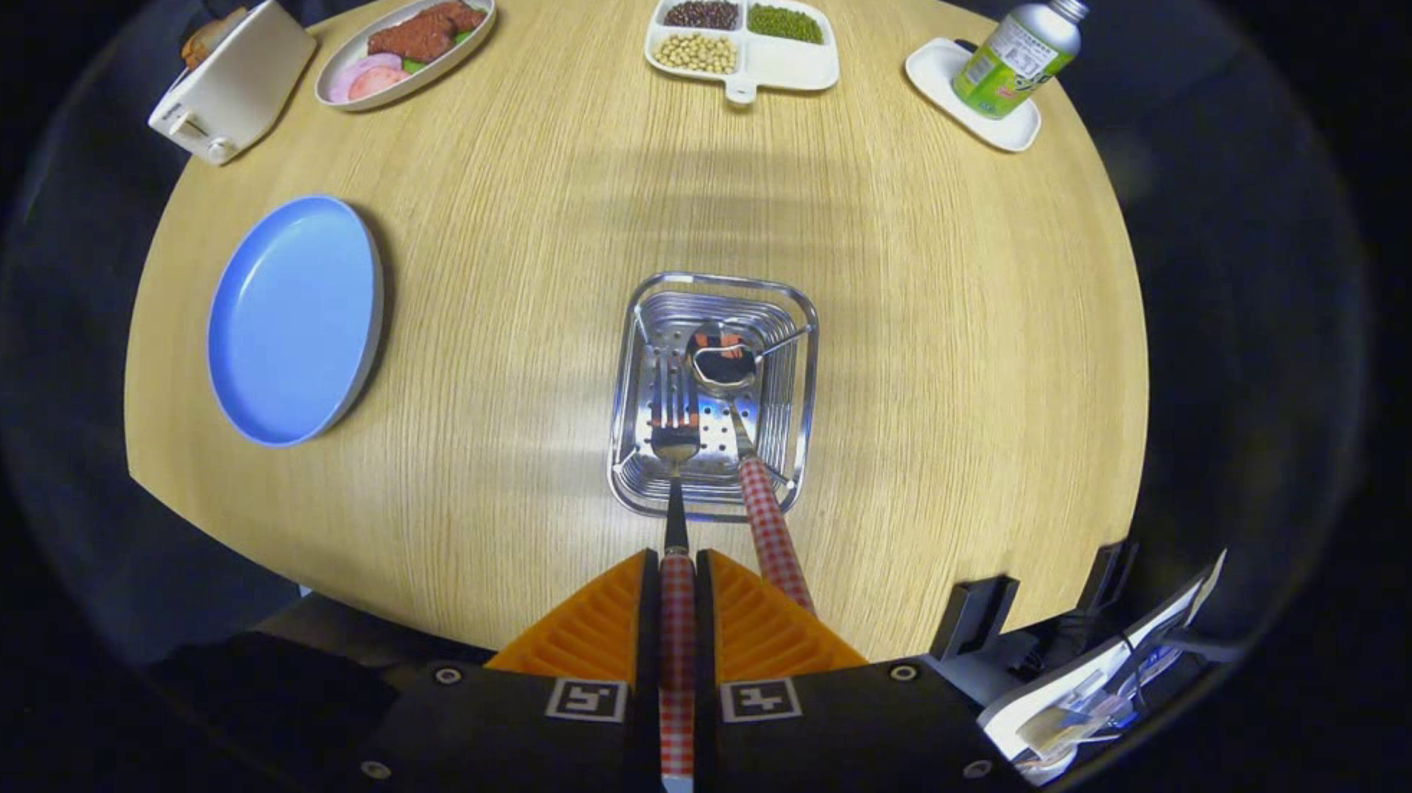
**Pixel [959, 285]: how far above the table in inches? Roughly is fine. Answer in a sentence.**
It's 0 inches up.

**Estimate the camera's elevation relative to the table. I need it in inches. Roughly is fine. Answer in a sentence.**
The camera is at 11 inches.

